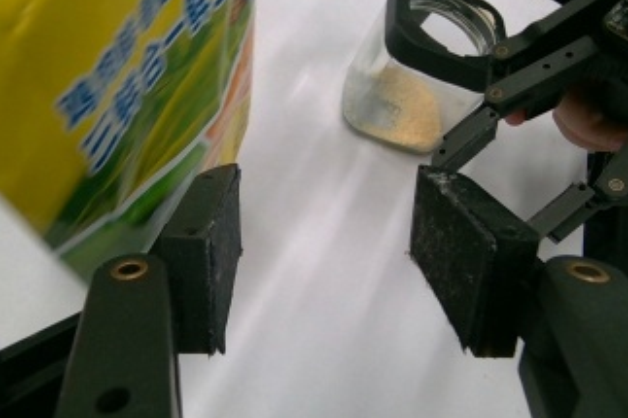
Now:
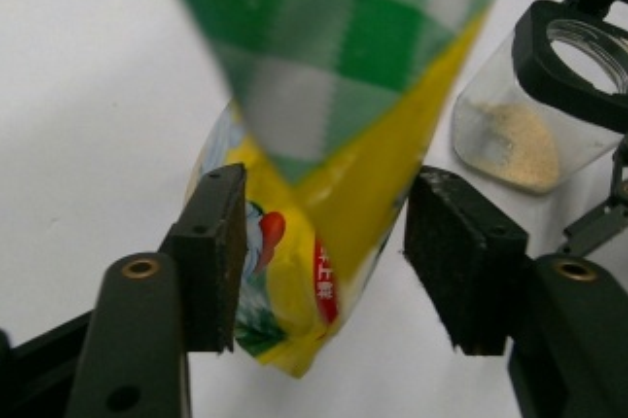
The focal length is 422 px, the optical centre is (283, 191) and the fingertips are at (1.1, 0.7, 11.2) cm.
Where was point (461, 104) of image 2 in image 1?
[353, 74]
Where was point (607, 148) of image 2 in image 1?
[471, 106]
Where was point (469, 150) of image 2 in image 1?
[359, 117]
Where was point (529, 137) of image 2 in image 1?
[416, 103]
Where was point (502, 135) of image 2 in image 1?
[390, 101]
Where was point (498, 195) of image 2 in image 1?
[386, 156]
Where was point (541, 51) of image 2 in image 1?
[403, 20]
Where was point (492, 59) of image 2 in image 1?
[372, 30]
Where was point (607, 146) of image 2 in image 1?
[471, 105]
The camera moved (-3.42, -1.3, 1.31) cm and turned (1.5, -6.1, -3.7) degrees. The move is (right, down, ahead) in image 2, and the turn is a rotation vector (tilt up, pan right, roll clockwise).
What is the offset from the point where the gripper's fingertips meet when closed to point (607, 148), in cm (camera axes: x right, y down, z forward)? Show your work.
Match in image 1: (471, 106)
Lens distortion: small
Without the rotation = (471, 106) rotated by (-1.5, 6.1, 3.7) degrees = (532, 127)
Disparity in x = 532 - 607 = -75 px
Pixels from centre = 532 - 283 = 249 px
Depth = (focal length * move right - pixels from centre * move ahead) / disparity = (422 * (-3.42) - 249 * 1.31) / (-75) = (-1443.24 - 326.19) / (-75) = -1769.43 / (-75) = 23.6 cm
Right of the camera ~ 18.3 cm
Down from the camera ~ -2.4 cm
Offset = (right, down, depth) - fingertips = (18.3, -2.4, 23.6) - (1.1, 0.7, 11.2) = (17.2, -3.1, 12.4) cm
Between the fingers? no
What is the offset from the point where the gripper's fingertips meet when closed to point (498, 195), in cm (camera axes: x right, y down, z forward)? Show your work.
Match in image 1: (386, 156)
Lens distortion: small
Without the rotation = (386, 156) rotated by (-1.5, 6.1, 3.7) degrees = (437, 175)
Disparity in x = 437 - 498 = -61 px
Pixels from centre = 437 - 283 = 154 px
Depth = (focal length * move right - pixels from centre * move ahead) / disparity = (422 * (-3.42) - 154 * 1.31) / (-61) = (-1443.24 - 201.74) / (-61) = -1644.98 / (-61) = 27.0 cm
Right of the camera = (x - centre x) * depth / focal length = (498 - 283) * 27.0 / 422 = 13.8 cm
Down from the camera = (y - centre y) * depth / focal length = (195 - 191) * 27.0 / 422 = 0.3 cm
Offset = (right, down, depth) - fingertips = (13.8, 0.3, 27.0) - (1.1, 0.7, 11.2) = (12.7, -0.4, 15.8) cm
Between the fingers? no
